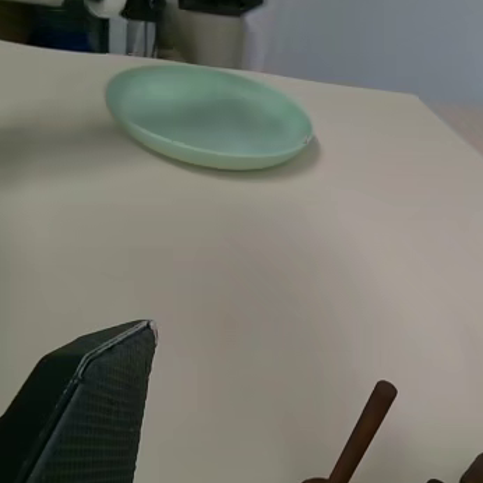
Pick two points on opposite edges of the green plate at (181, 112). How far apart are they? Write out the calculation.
Actual span ≈ 17.9 cm
Opposite edges: (106, 97), (310, 138)
Apparent span = √((310 − 106)² + (138 − 97)²) = 208 px
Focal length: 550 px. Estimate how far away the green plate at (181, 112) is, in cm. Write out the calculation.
Depth = focal length × actual span ÷ apparent span = 550 × 17.9 ÷ 208 = 47.3 cm
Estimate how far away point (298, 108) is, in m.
0.538
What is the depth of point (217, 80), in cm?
55.5
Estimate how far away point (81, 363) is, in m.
0.074
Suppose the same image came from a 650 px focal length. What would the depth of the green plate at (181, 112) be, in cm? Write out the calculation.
Depth = focal length × actual span ÷ apparent span = 650 × 17.9 ÷ 208 = 55.9 cm
